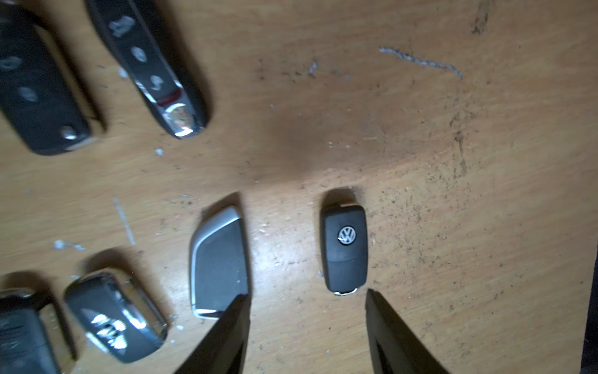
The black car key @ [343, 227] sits 14.2 centimetres from the camera.
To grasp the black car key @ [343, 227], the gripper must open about 3.2 centimetres.
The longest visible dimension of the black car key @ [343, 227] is 6.5 centimetres.
